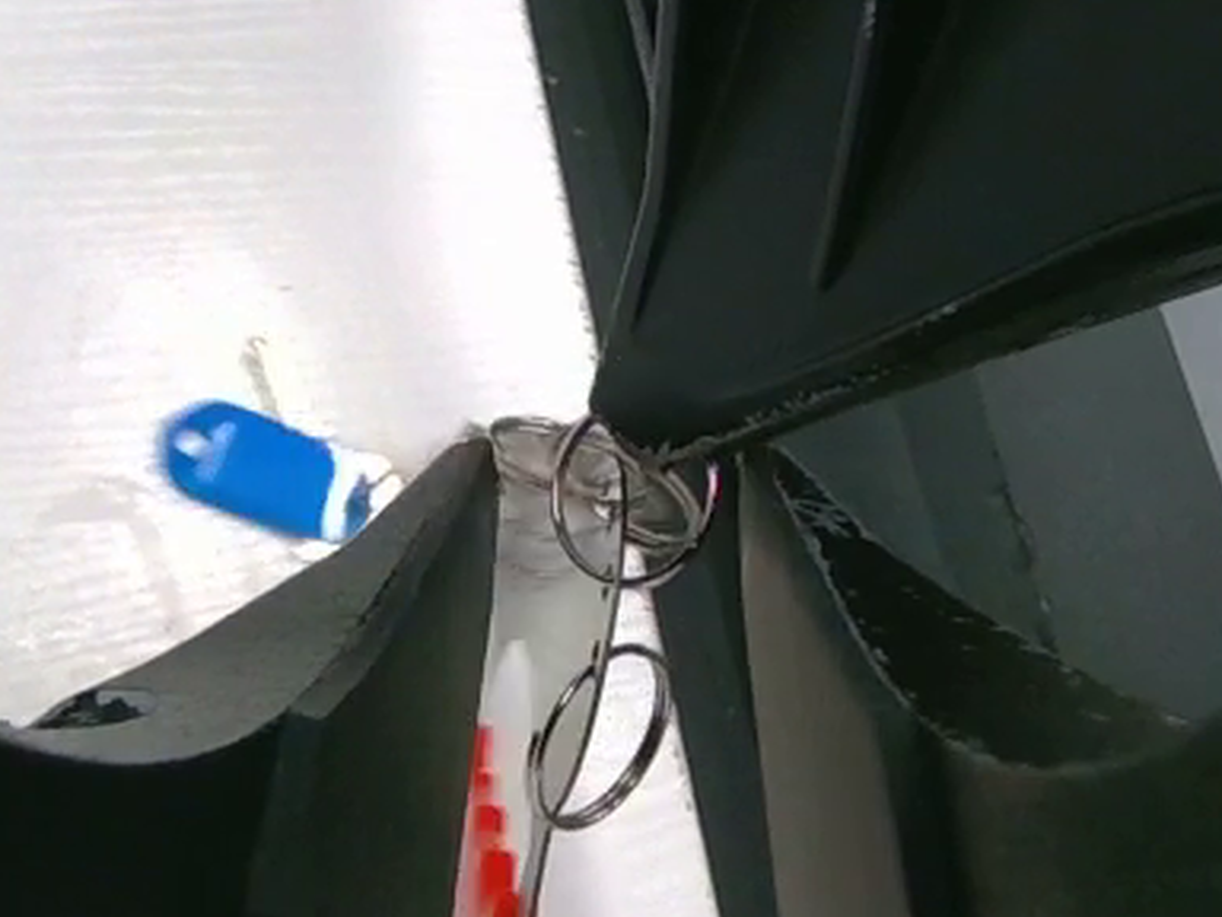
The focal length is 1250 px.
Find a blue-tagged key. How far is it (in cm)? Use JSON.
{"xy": [233, 460], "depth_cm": 27.2}
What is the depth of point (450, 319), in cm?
29.9
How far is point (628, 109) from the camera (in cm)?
33.7
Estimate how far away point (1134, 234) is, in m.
0.094
